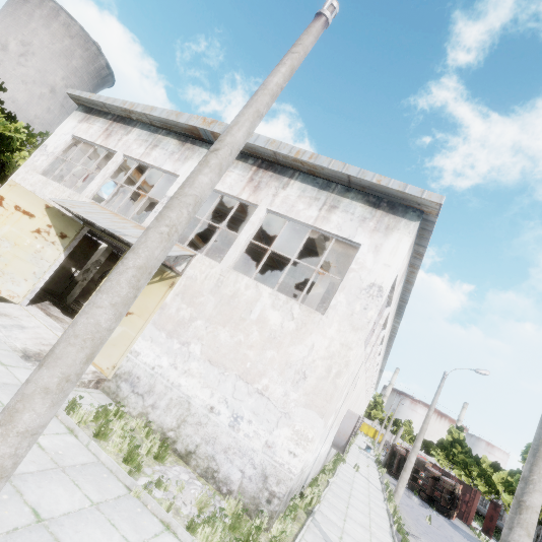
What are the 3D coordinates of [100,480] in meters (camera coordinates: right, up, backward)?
(-3.19, -3.95, -6.36)

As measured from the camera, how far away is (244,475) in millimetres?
8566

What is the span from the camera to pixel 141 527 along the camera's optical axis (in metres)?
5.77

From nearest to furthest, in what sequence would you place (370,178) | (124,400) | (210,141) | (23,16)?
1. (124,400)
2. (370,178)
3. (210,141)
4. (23,16)

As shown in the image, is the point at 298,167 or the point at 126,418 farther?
the point at 298,167

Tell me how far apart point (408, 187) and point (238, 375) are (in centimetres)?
777

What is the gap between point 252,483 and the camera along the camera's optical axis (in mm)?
8434

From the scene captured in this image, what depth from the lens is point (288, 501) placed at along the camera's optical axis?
935 cm

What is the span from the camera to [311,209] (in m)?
11.3

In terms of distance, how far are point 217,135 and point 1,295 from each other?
34.0 ft

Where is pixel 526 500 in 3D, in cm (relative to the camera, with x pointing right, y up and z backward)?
(507, -454, -631)

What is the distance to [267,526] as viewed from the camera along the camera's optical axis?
25.5 feet

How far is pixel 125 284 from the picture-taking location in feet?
12.9

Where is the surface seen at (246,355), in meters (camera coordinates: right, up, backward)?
(-0.72, -2.53, -9.83)

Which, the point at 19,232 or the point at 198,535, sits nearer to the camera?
the point at 198,535

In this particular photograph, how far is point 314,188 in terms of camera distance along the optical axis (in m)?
11.7

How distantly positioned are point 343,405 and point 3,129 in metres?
25.9

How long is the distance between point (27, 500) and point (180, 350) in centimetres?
560

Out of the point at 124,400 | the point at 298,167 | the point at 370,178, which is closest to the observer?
the point at 124,400

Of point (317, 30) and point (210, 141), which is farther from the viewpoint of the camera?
point (210, 141)

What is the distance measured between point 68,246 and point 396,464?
35329 mm

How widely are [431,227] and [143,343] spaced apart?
10.4m

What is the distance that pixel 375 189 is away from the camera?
35.0 ft
